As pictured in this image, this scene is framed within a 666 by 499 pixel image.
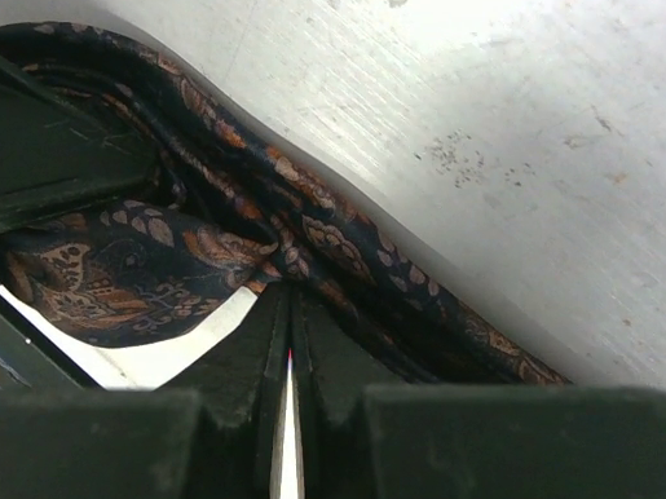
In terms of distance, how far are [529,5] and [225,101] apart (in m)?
0.07

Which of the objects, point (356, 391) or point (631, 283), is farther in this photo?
point (631, 283)

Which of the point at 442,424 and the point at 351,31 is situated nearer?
the point at 442,424

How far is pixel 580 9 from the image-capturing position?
0.08m

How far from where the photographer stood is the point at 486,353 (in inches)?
4.81

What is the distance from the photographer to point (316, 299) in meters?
0.13

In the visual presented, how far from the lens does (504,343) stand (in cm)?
12.2

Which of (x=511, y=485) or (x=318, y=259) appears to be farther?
(x=318, y=259)

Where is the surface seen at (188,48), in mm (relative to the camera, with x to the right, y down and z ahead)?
(-32, -44, 120)

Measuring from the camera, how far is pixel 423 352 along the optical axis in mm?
131

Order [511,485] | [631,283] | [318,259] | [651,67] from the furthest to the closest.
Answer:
1. [318,259]
2. [631,283]
3. [651,67]
4. [511,485]

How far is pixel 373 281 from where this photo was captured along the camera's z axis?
125 millimetres

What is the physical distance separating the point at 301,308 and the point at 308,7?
6.2 cm

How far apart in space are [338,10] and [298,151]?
34mm

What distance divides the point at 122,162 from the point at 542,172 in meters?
0.09

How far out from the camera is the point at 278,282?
0.14m

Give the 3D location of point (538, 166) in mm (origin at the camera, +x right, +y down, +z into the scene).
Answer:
(35, -14, 98)

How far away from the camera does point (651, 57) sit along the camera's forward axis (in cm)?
8.0

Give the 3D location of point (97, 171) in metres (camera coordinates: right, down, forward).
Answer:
(-0.052, -0.017, 0.121)

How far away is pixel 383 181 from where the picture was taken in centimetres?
11.6

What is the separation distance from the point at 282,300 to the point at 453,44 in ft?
0.22

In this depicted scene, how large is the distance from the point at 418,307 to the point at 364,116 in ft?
0.14

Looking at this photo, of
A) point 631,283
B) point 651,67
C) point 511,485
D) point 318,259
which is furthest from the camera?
point 318,259
